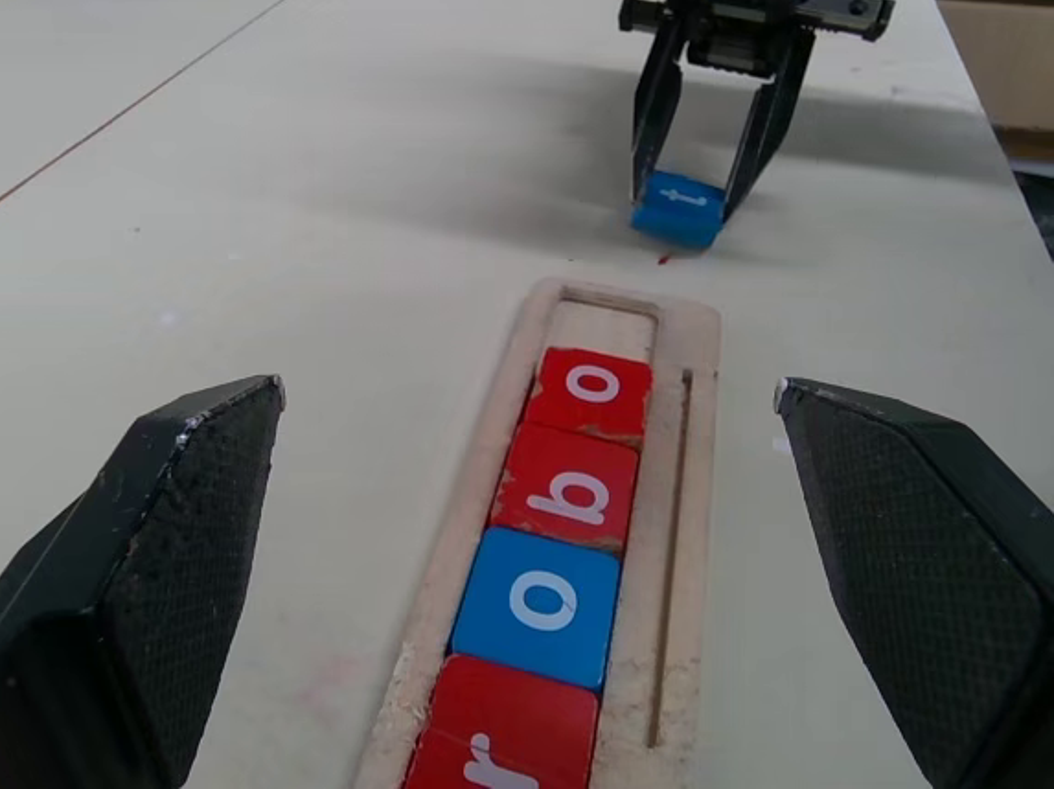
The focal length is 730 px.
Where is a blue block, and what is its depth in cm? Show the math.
Pixel: (541, 596)
Edge pixels: (467, 585), (611, 625)
Size in the image = √((611 − 467)² + (625 − 585)²) = 149 px
Real size ≈ 3.1 cm
Depth = focal length × real size / size in the image = 730 × 3.1 / 149 = 15.2 cm
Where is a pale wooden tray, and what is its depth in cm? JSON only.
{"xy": [646, 729], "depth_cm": 14.0}
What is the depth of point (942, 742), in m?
0.069
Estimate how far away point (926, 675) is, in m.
0.071
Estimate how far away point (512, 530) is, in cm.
16.8
